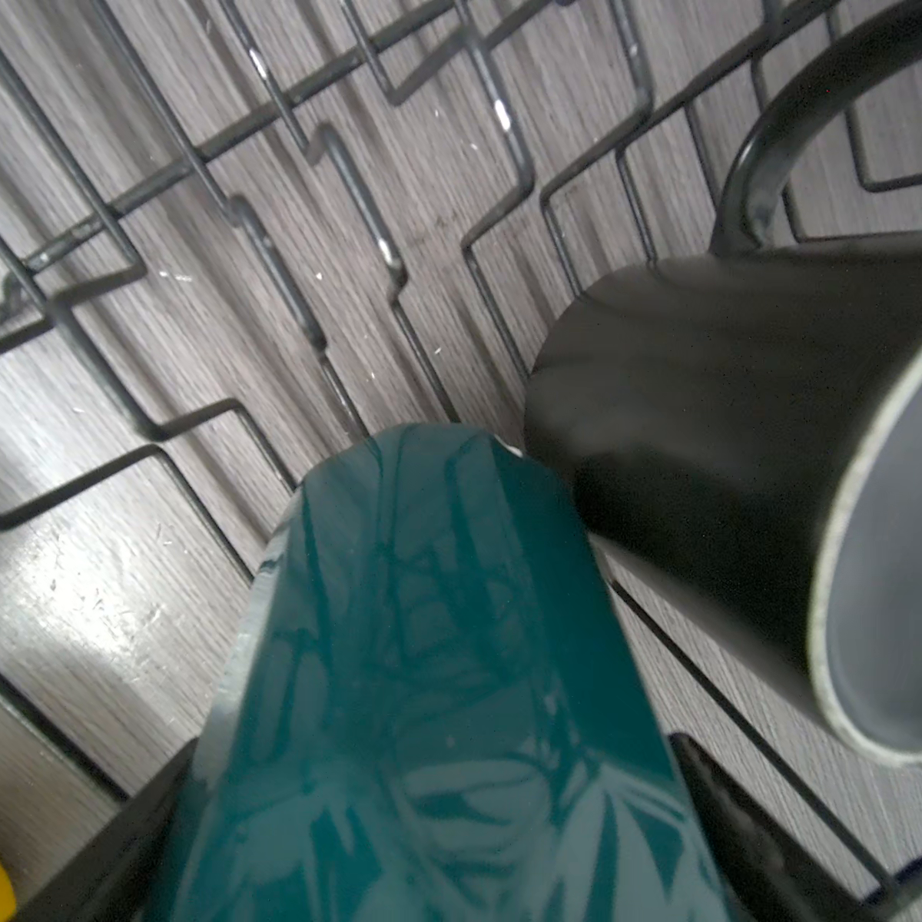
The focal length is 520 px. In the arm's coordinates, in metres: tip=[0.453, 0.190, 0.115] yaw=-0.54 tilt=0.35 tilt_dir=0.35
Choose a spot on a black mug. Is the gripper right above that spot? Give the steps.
Black mug: pixel (877, 439)
Going straight down, the gripper lands at: (388, 560)
Offset right in the picture ≈ 0.051 m
Offset up in the picture ≈ 0.057 m
Picture right, in the arm's axes = (cos(yaw), sin(yaw)) = (cos(-0.54), sin(-0.54)) = (0.858, -0.514)
Picture up, in the arm's axes = (-sin(yaw), cos(yaw)) = (0.514, 0.858)
Move = offset right * picture right + offset up * picture up = 0.051 * (0.858, -0.514) + 0.057 * (0.514, 0.858) = (0.073, 0.023) m
Target = tip + move = (0.453, 0.190) + (0.073, 0.023) = (0.526, 0.213) m
Distance to move = sqrt(0.073^2 + 0.023^2) = 0.077 m
Lined up (within 0.02 m)? 0.077 >= 0.02, so no
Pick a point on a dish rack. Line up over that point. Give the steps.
Dish rack: pixel (217, 145)
Going straight down, the gripper lands at: (388, 560)
Offset right in the picture ≈ -0.046 m
Offset up in the picture ≈ 0.119 m
Picture right, in the arm's axes = (cos(yaw), sin(yaw)) = (cos(-0.54), sin(-0.54)) = (0.858, -0.514)
Picture up, in the arm's axes = (-sin(yaw), cos(yaw)) = (0.514, 0.858)
Move = offset right * picture right + offset up * picture up = -0.046 * (0.858, -0.514) + 0.119 * (0.514, 0.858) = (0.022, 0.126) m
Target = tip + move = (0.453, 0.190) + (0.022, 0.126) = (0.475, 0.316) m
Distance to move = sqrt(0.022^2 + 0.126^2) = 0.128 m
Already lined up (within 0.02 m)? 0.128 >= 0.02, so no
